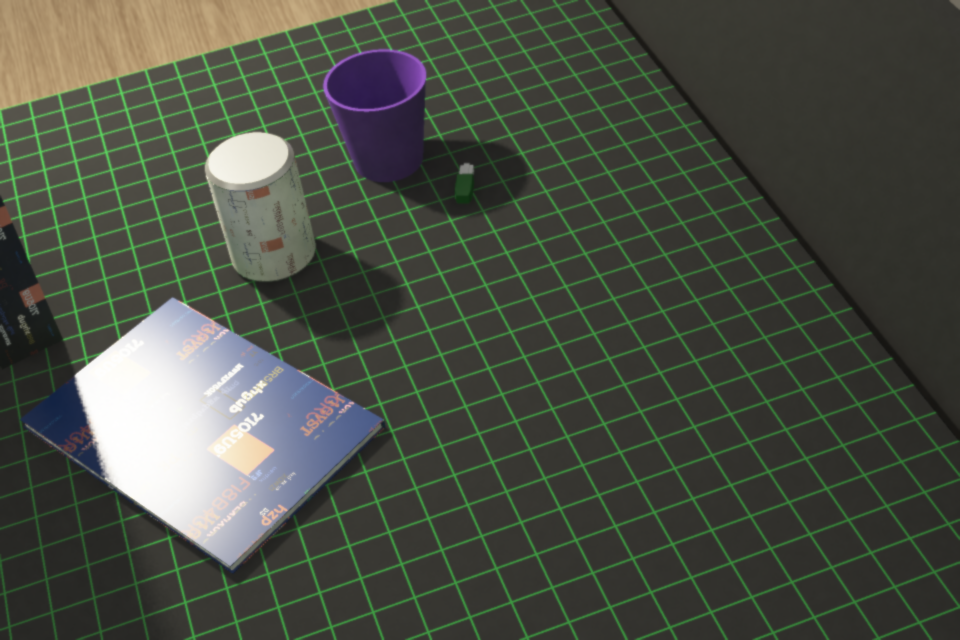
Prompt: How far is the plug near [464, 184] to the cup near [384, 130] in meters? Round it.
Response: About 0.09 meters

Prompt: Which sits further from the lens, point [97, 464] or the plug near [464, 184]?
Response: The plug near [464, 184]

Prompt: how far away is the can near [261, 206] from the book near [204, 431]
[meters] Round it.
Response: About 0.19 meters

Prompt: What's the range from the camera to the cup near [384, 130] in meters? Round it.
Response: About 1.25 meters

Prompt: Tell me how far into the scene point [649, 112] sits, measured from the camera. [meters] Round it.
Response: About 1.34 meters

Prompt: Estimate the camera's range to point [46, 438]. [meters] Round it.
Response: About 1.11 meters

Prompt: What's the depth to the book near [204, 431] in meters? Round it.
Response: About 1.10 meters

